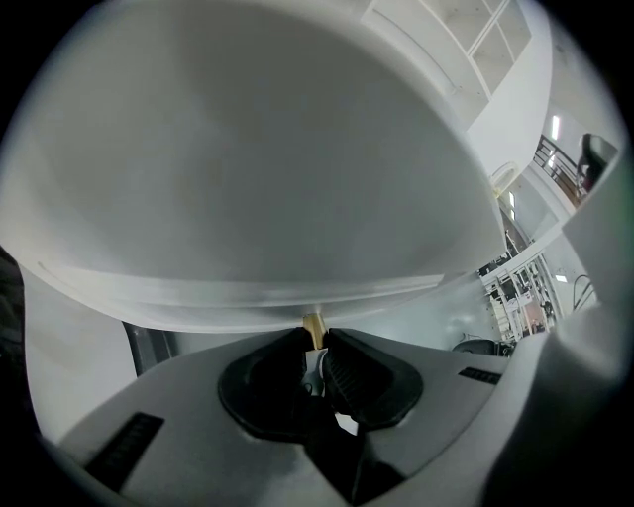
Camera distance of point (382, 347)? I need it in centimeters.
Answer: around 6.4cm
